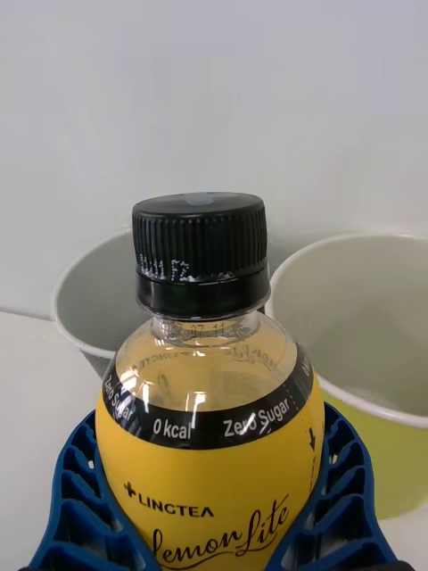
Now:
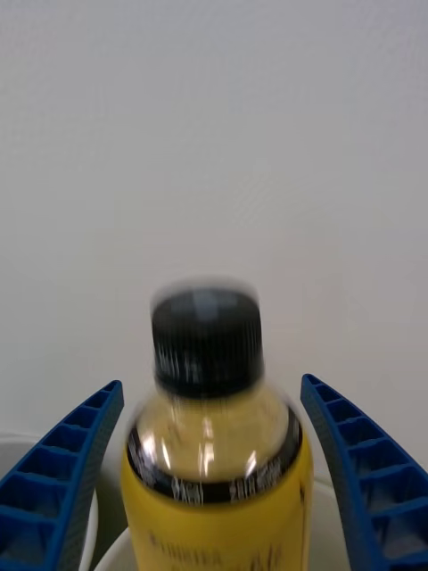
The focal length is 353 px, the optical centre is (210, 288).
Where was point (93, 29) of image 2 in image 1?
out of view
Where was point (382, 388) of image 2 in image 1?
out of view
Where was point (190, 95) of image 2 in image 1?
out of view
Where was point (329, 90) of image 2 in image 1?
out of view
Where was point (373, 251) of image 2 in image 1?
out of view
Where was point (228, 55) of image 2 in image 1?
out of view
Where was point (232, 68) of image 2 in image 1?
out of view
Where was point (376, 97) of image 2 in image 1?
out of view
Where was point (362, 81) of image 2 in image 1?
out of view
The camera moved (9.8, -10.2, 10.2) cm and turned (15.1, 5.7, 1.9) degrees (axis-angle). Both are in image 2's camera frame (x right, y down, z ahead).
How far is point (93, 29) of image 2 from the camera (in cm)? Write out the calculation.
In image 1: out of view, so can't triangulate
Depth by eye ≈ 18.9 cm
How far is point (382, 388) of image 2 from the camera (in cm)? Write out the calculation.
In image 1: out of view, so can't triangulate
Depth by eye ≈ 21.2 cm
